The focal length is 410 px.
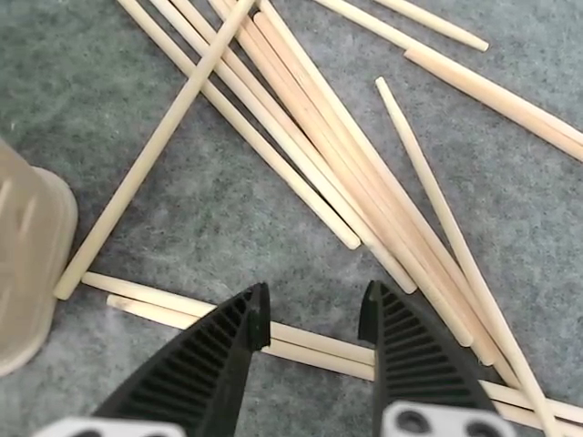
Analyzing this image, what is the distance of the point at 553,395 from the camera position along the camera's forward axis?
16.6 centimetres

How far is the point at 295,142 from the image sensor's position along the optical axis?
0.563ft

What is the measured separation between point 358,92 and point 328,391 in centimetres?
12.8

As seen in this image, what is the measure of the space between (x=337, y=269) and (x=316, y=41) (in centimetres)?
10.6

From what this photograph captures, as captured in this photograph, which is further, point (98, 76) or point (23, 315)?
point (98, 76)

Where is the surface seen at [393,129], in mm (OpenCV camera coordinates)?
(42, -40, 186)

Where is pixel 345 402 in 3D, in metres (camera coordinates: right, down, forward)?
(0.016, 0.068, 0.152)

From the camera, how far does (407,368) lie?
0.090 meters

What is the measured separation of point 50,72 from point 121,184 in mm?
60

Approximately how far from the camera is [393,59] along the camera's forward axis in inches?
7.72

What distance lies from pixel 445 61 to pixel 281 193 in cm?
10.3

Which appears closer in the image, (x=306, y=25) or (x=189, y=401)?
(x=189, y=401)

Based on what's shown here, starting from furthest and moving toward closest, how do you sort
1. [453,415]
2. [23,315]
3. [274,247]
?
1. [274,247]
2. [23,315]
3. [453,415]

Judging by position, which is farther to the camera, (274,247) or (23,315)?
(274,247)

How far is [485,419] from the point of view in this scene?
2.84 inches

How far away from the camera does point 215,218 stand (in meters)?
0.162

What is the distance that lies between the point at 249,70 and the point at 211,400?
5.50 inches

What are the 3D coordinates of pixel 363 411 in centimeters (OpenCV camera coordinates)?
(2.3, 7.1, 15.3)

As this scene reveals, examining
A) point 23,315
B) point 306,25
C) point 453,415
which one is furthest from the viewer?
point 306,25

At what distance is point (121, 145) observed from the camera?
16.4 cm

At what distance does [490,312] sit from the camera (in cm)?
16.3

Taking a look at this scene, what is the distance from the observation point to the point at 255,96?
0.574 feet

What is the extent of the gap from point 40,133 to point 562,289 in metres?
0.225
